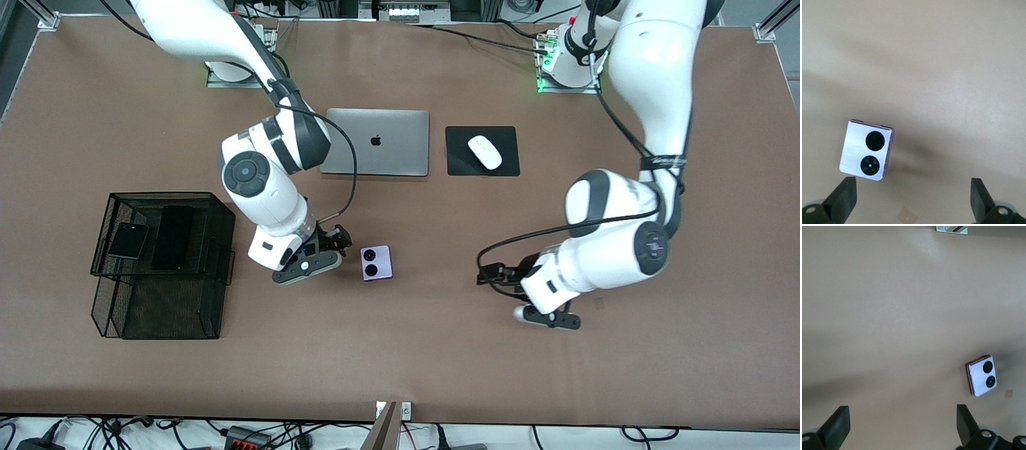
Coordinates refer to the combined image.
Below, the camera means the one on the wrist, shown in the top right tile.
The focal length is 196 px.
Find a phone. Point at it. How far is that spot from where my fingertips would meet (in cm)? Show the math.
Where the fingertips would meet: pixel (915, 182), depth ≈ 16.4 cm
Phone: pixel (866, 150), depth ≈ 31.3 cm
Ahead = object depth - fingertip depth = 31.3 - 16.4 = 14.9 cm
Right of the fingertips ≈ -8.8 cm
Down from the fingertips ≈ 0.3 cm
Straight-line distance = sqrt(ahead^2 + right^2 + down^2) = sqrt(14.9^2 + (-8.8)^2 + 0.3^2) = 17.3 cm
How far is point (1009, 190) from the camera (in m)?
0.308
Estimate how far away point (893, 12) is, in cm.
33.3
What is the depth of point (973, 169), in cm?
31.3
